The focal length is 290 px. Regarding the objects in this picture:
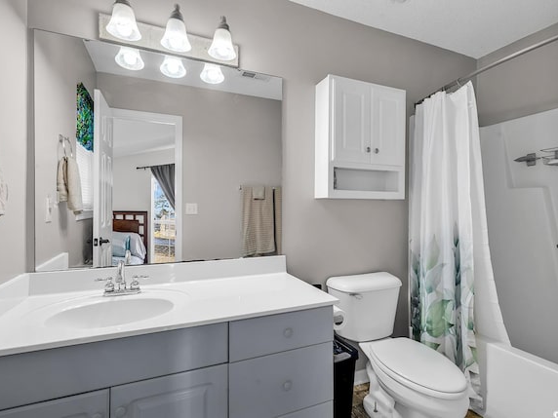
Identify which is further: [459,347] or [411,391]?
[459,347]

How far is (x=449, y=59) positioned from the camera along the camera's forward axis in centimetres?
233

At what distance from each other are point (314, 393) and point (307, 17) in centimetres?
205

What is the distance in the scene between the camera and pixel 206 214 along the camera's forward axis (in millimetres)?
1593

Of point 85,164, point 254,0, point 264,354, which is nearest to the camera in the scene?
point 264,354

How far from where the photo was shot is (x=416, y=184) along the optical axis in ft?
6.74

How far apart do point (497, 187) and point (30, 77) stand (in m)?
2.88

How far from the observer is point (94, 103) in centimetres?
139

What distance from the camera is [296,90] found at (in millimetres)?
1771

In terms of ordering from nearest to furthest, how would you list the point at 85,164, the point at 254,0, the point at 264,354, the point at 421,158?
the point at 264,354 → the point at 85,164 → the point at 254,0 → the point at 421,158

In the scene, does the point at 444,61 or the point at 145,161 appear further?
the point at 444,61

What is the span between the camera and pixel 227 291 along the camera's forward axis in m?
1.38

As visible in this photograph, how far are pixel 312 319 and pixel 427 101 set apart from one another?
160 centimetres

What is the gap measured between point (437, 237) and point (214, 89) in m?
1.64

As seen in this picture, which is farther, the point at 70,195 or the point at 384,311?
the point at 384,311

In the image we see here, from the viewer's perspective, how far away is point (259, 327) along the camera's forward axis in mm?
1143

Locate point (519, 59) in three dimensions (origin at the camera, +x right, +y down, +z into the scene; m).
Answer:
(1.77, -1.10, 2.21)

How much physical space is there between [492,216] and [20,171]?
9.44 feet

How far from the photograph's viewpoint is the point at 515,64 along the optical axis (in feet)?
7.32

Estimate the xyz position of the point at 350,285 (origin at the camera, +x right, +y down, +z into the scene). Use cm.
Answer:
(42, 45, 173)

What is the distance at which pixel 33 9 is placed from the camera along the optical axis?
1.25 metres

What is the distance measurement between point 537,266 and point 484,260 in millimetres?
572

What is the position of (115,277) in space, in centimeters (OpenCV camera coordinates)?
(-80, 33, 139)
